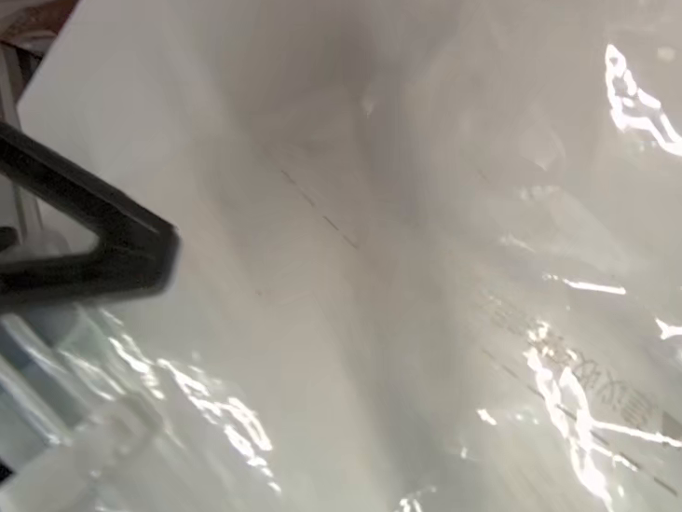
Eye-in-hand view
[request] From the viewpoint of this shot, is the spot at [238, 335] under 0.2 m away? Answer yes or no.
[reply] No
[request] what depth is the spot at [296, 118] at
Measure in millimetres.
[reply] Approx. 270 mm
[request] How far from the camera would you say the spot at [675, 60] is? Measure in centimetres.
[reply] Approx. 14.4 cm
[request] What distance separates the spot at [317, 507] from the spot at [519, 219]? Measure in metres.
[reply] Approx. 0.107 m
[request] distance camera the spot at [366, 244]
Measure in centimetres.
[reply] Approx. 22.1 cm
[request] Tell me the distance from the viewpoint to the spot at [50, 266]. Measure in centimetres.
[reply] Approx. 17.2 cm
